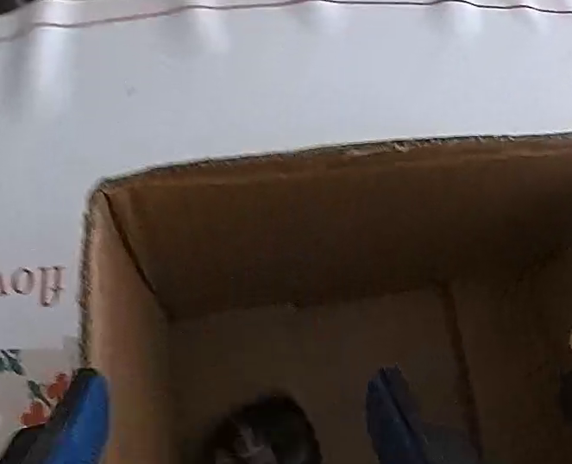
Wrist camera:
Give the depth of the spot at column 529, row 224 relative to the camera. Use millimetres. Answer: 238
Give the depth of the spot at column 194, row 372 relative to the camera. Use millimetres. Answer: 275
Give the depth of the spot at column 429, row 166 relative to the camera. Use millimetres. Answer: 176
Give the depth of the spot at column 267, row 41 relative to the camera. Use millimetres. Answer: 393
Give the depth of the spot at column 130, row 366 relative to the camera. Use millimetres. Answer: 174
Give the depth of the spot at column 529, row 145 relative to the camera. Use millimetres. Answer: 177
